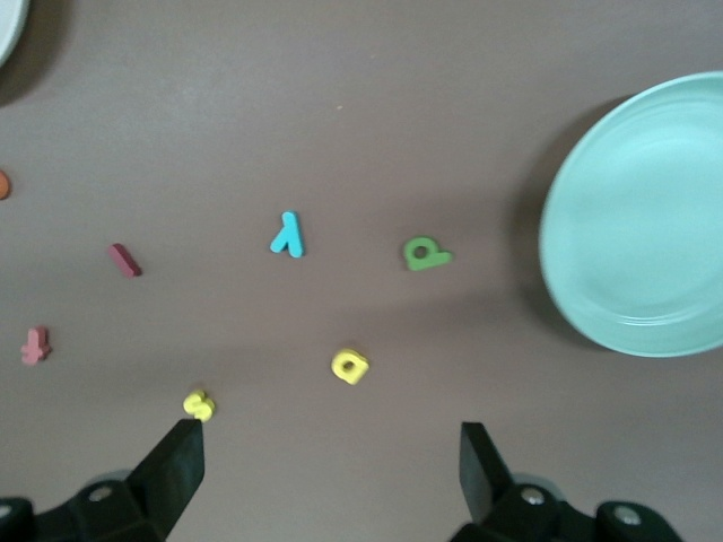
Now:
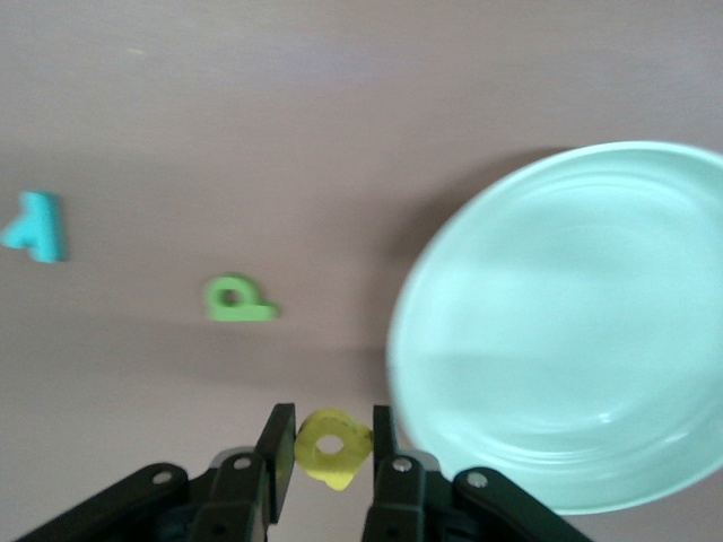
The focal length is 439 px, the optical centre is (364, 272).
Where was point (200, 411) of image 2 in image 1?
[408, 340]
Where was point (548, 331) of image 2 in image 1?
[643, 224]
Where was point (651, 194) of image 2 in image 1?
[696, 110]
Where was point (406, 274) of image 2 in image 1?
[535, 208]
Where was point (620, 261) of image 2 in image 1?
[685, 162]
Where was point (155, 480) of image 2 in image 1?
on the gripper
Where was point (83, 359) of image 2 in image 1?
[325, 320]
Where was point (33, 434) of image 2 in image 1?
[296, 382]
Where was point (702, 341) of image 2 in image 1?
out of view
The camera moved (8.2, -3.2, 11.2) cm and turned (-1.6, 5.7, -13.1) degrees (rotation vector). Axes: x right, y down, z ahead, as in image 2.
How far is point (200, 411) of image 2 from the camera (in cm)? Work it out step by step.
In image 1: (408, 340)
Lens distortion: small
With the camera's turn undone = (408, 340) rotated by (1.6, -5.7, 13.1) degrees = (349, 331)
Shift in x = 349 − 200 = 149 px
Pixels from centre = 349 − 364 = -15 px
Depth = (focal length × move right − pixels from centre × move ahead) / shift = (439 × 8.2 − (-15) × 11.2) / 149 = (3599.8 − (-168)) / 149 = 3767.8 / 149 = 25.3 cm
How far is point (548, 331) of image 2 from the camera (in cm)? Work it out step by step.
In image 1: (643, 224)
Lens distortion: small
With the camera's turn undone = (643, 224) rotated by (1.6, -5.7, 13.1) degrees = (590, 271)
Shift in y = 271 − 331 = -60 px
Pixels from centre = 271 − 272 = -1 px
Depth = (focal length × move down − pixels from centre × move ahead) / shift = (439 × (-3.2) − (-1) × 11.2) / (-60) = (-1404.8 − (-11.2)) / (-60) = -1393.6 / (-60) = 23.2 cm
